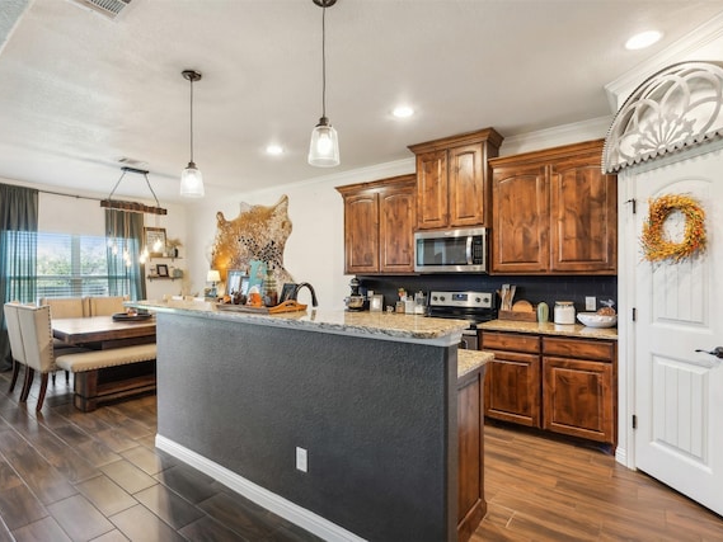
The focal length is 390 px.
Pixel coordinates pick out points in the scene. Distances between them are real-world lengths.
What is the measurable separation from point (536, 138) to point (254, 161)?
2.99 metres

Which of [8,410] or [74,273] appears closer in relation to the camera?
[8,410]

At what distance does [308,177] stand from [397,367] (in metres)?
4.06

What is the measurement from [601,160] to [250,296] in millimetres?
2735

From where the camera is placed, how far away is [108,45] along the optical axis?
215cm

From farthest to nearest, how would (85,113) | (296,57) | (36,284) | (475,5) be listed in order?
(36,284)
(85,113)
(296,57)
(475,5)

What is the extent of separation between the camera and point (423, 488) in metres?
1.62

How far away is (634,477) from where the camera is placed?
8.25ft

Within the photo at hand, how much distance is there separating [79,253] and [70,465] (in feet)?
14.2

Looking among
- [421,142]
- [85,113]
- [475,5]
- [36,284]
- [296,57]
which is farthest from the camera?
[36,284]

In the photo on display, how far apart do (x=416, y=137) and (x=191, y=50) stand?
83.0 inches

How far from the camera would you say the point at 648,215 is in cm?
247

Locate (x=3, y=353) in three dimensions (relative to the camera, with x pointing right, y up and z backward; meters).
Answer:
(-4.79, -1.10, -5.10)

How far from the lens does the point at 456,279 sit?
4129mm

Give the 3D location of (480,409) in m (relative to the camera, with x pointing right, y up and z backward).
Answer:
(0.62, -0.72, -2.05)

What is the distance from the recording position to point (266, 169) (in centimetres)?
483

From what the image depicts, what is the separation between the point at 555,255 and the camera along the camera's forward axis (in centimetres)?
325

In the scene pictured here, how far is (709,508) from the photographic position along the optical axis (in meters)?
2.15

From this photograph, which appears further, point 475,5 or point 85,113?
point 85,113

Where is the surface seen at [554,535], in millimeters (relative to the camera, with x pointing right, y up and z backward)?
(960, -1318, -1964)

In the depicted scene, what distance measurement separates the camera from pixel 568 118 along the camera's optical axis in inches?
131

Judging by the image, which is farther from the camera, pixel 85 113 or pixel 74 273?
pixel 74 273

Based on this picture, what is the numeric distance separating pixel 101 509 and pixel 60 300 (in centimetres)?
390
